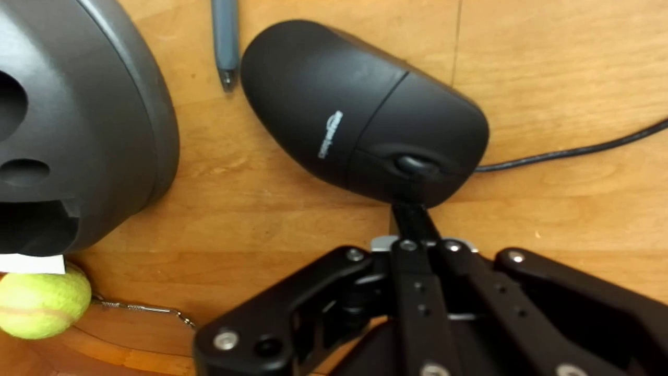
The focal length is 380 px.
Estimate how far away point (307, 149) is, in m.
0.15
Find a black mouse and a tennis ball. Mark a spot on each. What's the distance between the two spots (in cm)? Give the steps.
Black mouse: pixel (383, 132), depth ≈ 14.0 cm
Tennis ball: pixel (45, 299), depth ≈ 29.2 cm
Gap across the image ≈ 26.2 cm
Depth gap = 29.2 - 14.0 = 15.2 cm
Distance = √(gap across the image² + depth gap²) = √(26.2² + 15.2²) = 30.3 cm
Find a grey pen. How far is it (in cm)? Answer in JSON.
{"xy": [228, 68], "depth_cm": 17.0}
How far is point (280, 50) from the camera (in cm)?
14.5
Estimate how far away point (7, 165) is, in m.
0.15
